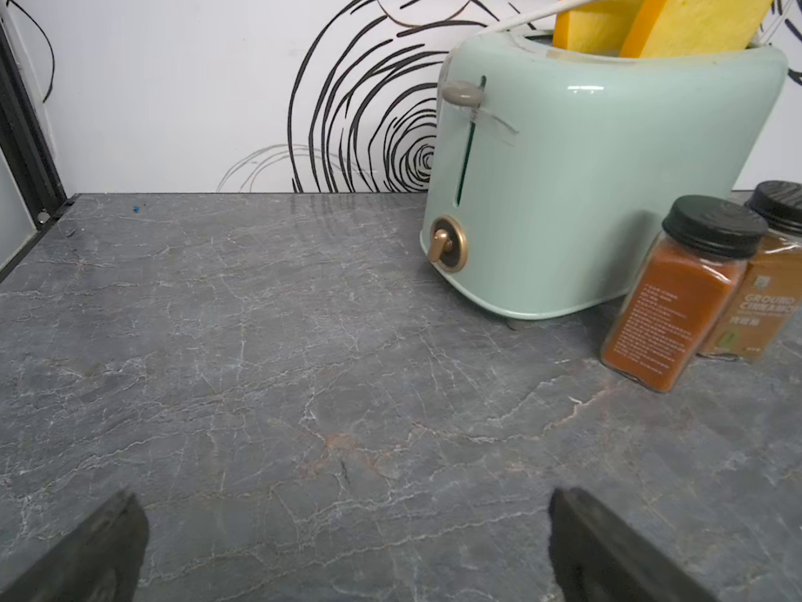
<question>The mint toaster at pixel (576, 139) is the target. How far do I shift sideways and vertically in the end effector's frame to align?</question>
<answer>Aligning the claw with the mint toaster at pixel (576, 139) in the gripper's frame takes 12.1 cm to the right and 4.0 cm up.</answer>
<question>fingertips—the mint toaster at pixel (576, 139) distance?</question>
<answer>Distance from the claw tips to the mint toaster at pixel (576, 139) is estimated at 21.1 cm.</answer>
